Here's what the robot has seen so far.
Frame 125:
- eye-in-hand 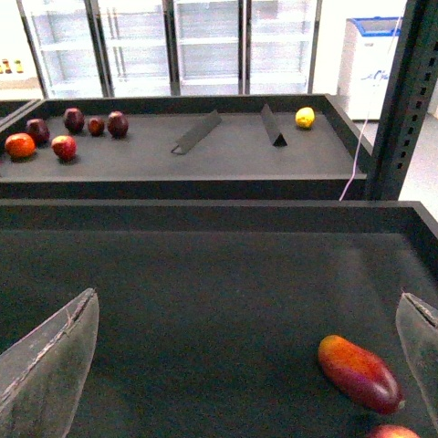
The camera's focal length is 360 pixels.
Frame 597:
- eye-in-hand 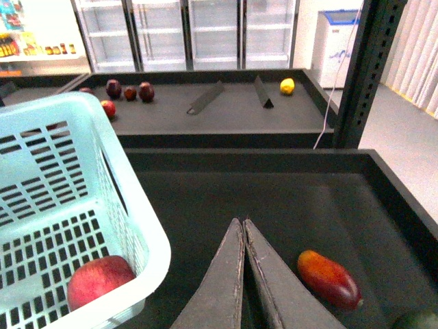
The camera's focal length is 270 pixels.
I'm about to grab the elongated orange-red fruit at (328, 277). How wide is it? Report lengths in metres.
0.068
